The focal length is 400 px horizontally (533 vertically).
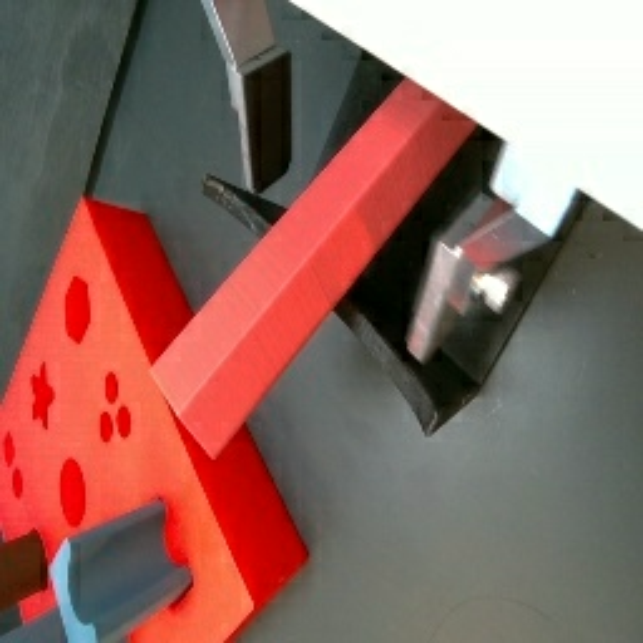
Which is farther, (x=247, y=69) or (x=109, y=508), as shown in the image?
(x=109, y=508)

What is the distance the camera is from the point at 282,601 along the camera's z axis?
0.237m

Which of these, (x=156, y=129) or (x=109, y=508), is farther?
(x=156, y=129)

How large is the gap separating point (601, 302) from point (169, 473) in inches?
8.48

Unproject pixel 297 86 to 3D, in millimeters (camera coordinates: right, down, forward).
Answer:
(-10, -107, 234)

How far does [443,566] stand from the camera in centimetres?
18.7

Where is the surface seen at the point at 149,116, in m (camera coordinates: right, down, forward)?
(-0.130, -0.123, 0.309)

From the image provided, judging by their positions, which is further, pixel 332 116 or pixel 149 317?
pixel 149 317

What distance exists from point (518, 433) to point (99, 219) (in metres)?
0.271

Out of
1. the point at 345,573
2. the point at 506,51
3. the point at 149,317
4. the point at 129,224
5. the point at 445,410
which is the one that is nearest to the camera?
the point at 506,51

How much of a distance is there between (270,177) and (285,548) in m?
0.149

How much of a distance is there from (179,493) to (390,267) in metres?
0.144

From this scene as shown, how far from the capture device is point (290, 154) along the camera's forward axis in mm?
173

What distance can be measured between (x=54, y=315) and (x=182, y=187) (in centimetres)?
11.8

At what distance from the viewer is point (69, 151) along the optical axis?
332 mm

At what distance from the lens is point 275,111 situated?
0.510 feet

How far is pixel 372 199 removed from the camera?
0.134 meters

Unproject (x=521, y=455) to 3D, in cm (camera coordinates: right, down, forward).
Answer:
(9.0, 4.3, 17.0)

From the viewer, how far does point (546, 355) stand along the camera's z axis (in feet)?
0.542

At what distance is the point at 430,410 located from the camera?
120mm

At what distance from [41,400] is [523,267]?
34.1cm

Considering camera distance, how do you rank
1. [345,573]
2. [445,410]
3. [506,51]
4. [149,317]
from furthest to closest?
[149,317] > [345,573] > [445,410] > [506,51]

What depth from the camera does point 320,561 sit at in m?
0.223
